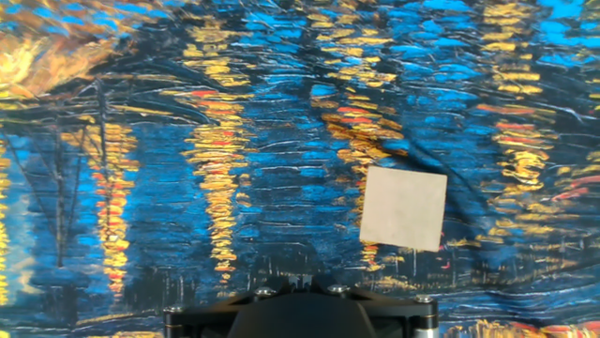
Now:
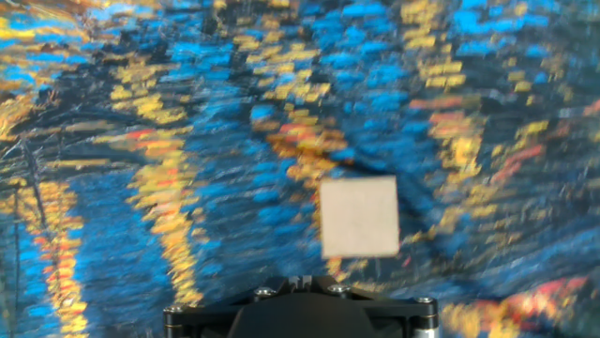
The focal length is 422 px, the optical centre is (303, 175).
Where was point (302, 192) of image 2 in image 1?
[349, 175]
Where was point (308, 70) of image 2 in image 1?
[376, 57]
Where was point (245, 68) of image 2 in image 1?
[313, 46]
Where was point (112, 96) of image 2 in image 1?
[185, 53]
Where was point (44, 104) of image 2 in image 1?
[122, 51]
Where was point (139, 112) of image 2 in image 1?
[206, 72]
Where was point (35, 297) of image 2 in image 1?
[85, 227]
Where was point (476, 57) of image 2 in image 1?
[558, 69]
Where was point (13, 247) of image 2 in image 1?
[74, 177]
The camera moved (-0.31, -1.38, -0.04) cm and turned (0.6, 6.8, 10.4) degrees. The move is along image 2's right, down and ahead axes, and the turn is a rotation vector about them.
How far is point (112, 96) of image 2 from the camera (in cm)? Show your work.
Match in image 1: (185, 53)
Lens distortion: small
Corrected for the turn = (185, 53) rotated by (-0.6, -6.8, -10.4) degrees = (109, 81)
Shift in y = 81 - 96 = -15 px
Pixels from centre = 81 - 175 = -94 px
Depth = (focal length * move down - pixels from centre * move ahead) / shift = (422 * (-1.38) - (-94) * (-0.04)) / (-15) = (-582.36 - 3.76) / (-15) = -586.12 / (-15) = 39.1 cm
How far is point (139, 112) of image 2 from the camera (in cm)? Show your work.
Match in image 1: (206, 72)
Lens distortion: small
Corrected for the turn = (206, 72) rotated by (-0.6, -6.8, -10.4) degrees = (135, 97)
Shift in y = 97 - 112 = -15 px
Pixels from centre = 97 - 175 = -78 px
Depth = (focal length * move down - pixels from centre * move ahead) / shift = (422 * (-1.38) - (-78) * (-0.04)) / (-15) = (-582.36 - 3.12) / (-15) = -585.48 / (-15) = 39.0 cm
